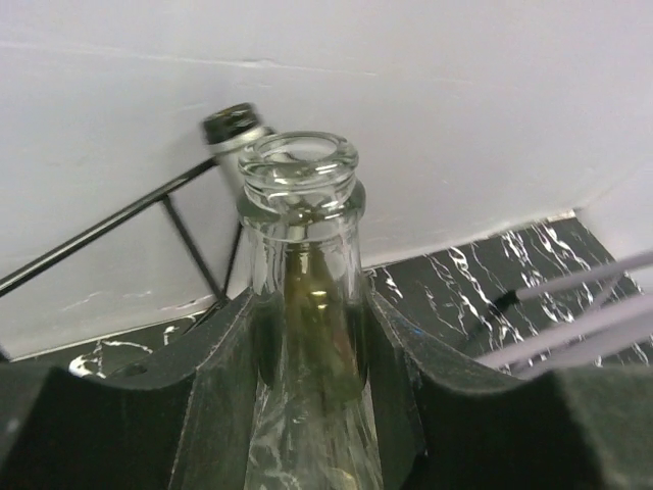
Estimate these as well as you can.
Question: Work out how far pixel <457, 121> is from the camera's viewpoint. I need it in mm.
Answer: Approx. 328 mm.

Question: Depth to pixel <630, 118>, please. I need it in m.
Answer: Approx. 0.507 m.

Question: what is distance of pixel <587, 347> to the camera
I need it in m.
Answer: Approx. 0.357 m.

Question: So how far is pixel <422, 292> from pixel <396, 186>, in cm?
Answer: Approx. 16.9 cm.

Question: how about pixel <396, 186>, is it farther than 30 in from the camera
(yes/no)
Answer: No.

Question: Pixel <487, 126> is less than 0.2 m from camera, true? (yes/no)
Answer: No.

